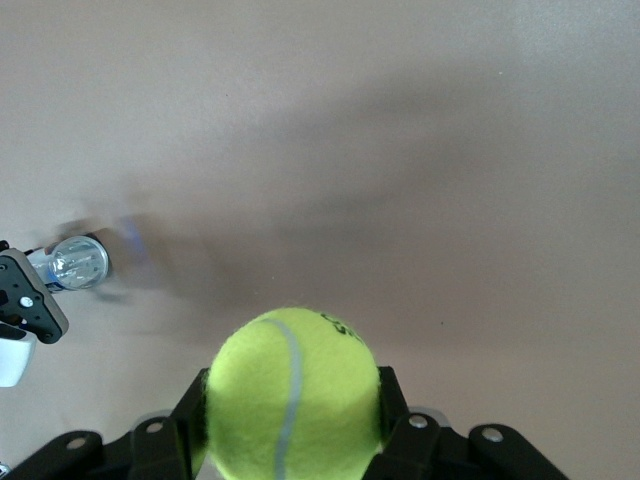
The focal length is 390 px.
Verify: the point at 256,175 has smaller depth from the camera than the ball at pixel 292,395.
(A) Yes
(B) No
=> (B)
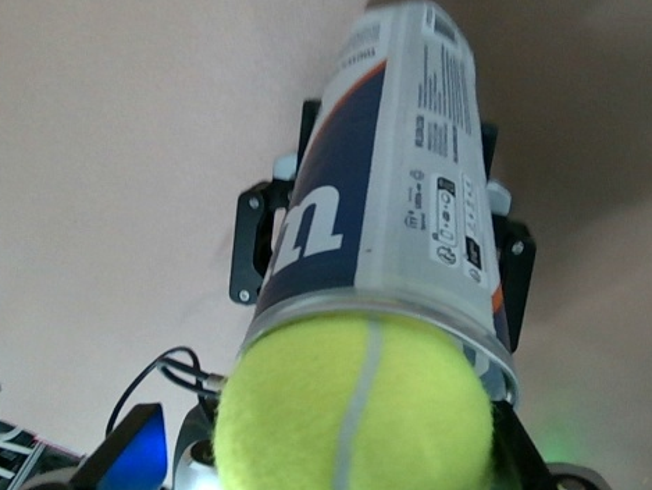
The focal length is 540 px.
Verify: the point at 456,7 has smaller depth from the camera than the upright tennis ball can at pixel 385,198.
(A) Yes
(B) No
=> (B)
